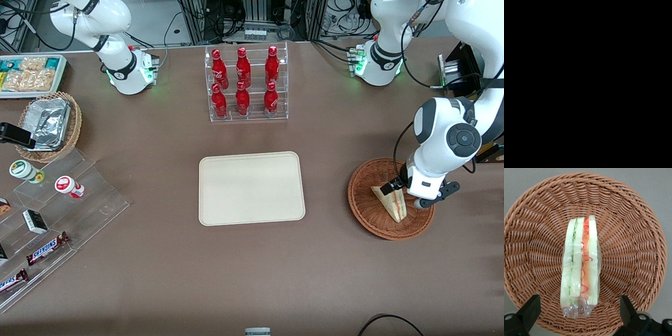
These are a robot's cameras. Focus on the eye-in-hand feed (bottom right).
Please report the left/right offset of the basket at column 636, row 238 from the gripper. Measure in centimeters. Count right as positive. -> 9.8
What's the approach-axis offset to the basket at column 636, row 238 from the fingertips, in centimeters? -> 10.6
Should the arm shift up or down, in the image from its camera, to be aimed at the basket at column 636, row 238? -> up
